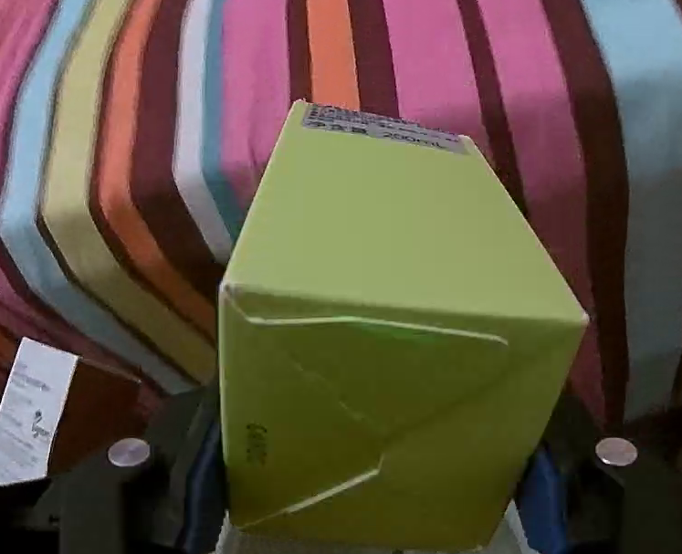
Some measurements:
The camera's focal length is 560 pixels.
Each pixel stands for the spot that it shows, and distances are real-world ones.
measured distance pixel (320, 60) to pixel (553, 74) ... 8.0 centimeters
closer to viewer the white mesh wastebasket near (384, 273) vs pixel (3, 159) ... Not found
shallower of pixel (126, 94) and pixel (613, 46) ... Pixel (613, 46)
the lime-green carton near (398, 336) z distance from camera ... 7.4 centimeters
